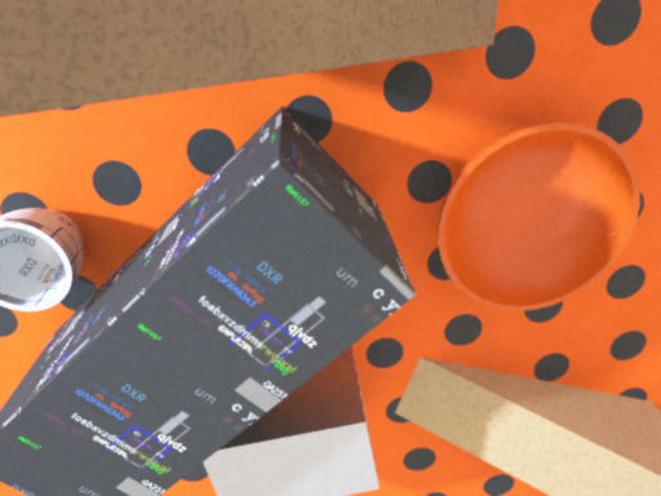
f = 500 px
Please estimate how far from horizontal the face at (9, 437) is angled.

~0°.

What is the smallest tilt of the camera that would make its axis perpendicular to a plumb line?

~63°.

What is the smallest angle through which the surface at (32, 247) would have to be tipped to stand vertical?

~90°.

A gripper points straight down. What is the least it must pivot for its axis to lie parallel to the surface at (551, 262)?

~46°.

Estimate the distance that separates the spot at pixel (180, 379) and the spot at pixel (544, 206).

~7.8 inches.

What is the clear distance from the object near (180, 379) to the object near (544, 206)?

~1.0 inches.

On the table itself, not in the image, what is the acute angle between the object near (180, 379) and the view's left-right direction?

~43°.

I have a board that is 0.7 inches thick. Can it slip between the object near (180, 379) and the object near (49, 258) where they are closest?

No.

